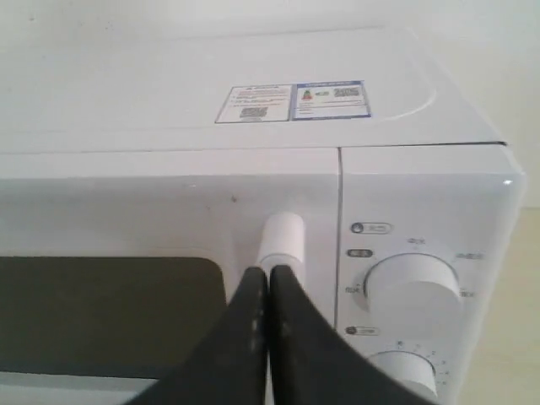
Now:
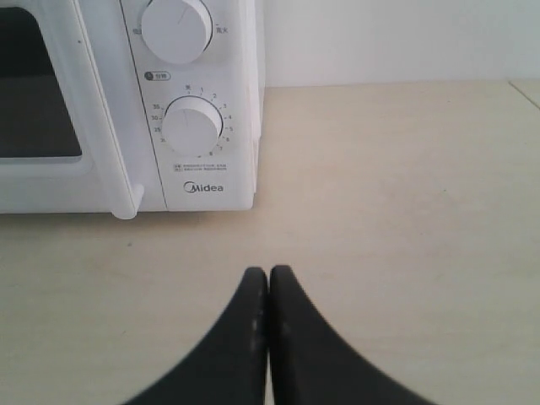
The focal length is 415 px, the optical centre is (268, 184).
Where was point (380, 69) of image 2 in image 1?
[523, 198]
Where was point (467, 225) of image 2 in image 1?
out of view
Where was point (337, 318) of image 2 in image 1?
out of view
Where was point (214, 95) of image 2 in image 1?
[433, 352]
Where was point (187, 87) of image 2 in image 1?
[399, 343]
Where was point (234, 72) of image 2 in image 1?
[466, 332]
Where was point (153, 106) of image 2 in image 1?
hidden
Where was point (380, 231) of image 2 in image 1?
out of view
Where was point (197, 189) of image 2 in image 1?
out of view
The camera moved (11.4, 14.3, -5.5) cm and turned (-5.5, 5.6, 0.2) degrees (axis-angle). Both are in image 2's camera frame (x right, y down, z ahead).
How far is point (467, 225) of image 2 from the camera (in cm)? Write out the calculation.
In image 1: out of view, so can't triangulate
Depth by eye ≈ 39.2 cm
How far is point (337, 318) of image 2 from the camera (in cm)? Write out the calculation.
In image 1: out of view, so can't triangulate
Depth by eye ≈ 31.2 cm
